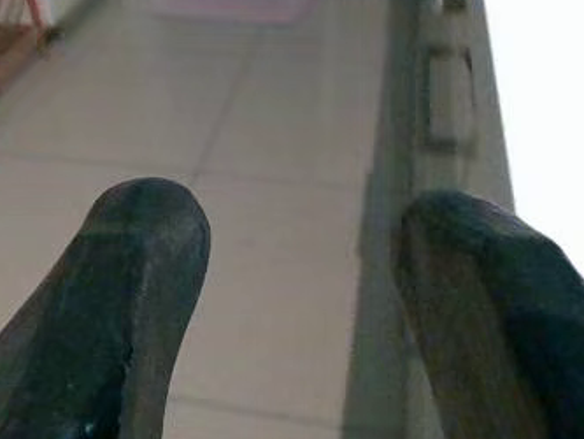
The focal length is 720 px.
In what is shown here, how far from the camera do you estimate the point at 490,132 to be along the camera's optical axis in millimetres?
282

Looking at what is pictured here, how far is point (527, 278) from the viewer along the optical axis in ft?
0.24

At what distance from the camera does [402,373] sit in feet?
3.51

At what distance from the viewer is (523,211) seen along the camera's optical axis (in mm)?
218

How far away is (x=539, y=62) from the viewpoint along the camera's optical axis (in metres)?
0.29

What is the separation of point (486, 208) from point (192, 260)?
1.50 inches

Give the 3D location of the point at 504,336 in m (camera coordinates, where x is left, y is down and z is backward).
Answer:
(-0.020, 0.011, -0.070)

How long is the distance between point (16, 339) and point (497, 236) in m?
0.05

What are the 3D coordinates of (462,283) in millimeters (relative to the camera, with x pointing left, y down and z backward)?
(-19, 7, -82)

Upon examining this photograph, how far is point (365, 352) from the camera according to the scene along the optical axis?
1.09 meters

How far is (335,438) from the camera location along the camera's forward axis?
3.253ft

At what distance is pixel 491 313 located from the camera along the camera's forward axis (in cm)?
7.3

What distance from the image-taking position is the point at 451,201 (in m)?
0.10

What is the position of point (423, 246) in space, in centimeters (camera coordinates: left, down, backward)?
(-1.7, 0.3, -9.6)

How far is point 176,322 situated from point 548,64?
0.24 meters
